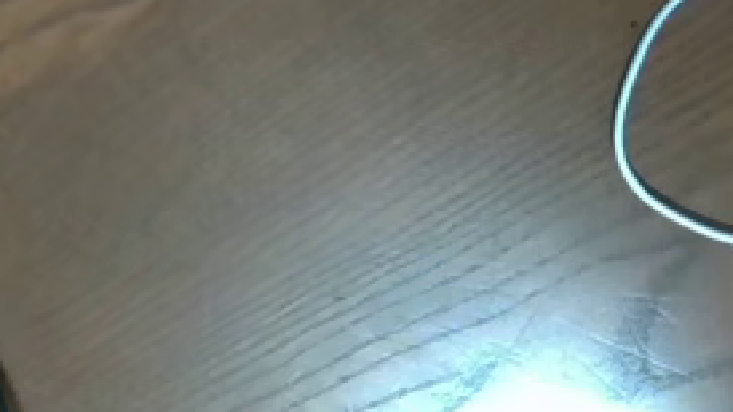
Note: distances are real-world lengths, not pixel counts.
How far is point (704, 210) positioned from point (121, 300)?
22.2 cm

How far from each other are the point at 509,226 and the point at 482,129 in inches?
1.46

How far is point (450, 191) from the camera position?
320mm

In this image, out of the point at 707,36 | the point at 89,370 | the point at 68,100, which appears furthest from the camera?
the point at 89,370

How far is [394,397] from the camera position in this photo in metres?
0.338

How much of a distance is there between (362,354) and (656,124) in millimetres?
138

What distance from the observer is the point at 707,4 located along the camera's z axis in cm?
30.0

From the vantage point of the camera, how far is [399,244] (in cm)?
32.6

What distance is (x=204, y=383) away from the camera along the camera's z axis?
0.343m

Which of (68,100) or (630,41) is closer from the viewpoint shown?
(630,41)

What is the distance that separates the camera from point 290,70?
0.316m

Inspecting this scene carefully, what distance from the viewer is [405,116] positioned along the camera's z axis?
31.6 cm

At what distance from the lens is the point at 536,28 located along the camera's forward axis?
306 mm

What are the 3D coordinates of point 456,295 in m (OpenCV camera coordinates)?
(0.034, 0.033, 0.328)

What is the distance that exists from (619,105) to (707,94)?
0.031 m

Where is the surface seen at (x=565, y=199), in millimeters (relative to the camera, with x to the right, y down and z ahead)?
(73, -3, 317)

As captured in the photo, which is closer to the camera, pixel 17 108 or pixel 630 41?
pixel 630 41

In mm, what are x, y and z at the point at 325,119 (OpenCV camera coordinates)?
(-15, -32, 319)

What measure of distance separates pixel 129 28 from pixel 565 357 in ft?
0.668

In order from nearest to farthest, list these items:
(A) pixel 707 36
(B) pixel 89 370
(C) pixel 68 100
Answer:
(A) pixel 707 36
(C) pixel 68 100
(B) pixel 89 370

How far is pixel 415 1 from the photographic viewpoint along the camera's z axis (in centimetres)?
30.8

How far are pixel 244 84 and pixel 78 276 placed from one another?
3.98 inches

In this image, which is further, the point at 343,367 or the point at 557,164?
the point at 343,367
